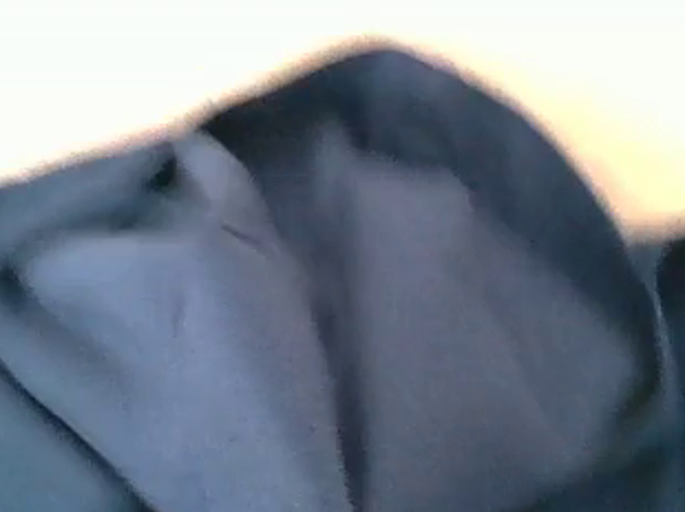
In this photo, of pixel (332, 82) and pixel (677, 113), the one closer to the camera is pixel (677, 113).
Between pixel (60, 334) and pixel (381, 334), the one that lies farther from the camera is pixel (60, 334).
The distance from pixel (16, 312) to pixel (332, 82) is 4.2 inches.
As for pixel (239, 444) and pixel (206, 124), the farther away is pixel (206, 124).
